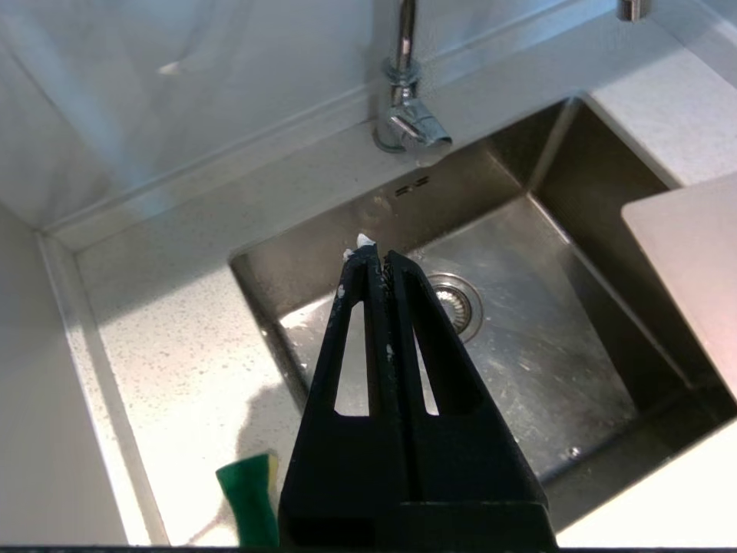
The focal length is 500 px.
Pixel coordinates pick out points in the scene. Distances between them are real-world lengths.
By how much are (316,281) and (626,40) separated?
557 millimetres

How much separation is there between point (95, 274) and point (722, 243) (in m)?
0.717

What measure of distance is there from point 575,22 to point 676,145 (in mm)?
235

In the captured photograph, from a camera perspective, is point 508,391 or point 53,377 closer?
point 53,377

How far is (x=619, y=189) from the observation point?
71.0cm

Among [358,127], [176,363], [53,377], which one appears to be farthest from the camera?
[358,127]

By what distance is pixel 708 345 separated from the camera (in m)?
0.532

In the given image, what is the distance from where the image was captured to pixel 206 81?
1.634 feet

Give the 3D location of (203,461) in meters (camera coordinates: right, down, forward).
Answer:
(-0.165, 0.185, 0.487)

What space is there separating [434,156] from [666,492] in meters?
0.423

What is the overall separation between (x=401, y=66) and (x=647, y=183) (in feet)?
1.179

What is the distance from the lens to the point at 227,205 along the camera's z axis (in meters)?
0.620

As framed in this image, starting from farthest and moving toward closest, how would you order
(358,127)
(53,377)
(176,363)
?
(358,127)
(176,363)
(53,377)

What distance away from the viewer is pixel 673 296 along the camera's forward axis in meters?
0.556

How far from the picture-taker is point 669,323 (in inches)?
28.18

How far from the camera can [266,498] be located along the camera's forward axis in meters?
0.456

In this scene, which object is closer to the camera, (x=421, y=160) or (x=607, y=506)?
(x=607, y=506)

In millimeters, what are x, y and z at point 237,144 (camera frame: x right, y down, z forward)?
(-158, -159, 598)

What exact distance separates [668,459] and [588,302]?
0.345 m

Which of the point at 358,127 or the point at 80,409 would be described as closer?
the point at 80,409

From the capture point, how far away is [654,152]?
64.6 centimetres

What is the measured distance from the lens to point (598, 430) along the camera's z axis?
0.717 meters

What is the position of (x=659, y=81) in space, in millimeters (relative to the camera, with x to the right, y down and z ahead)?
(389, -262, 698)
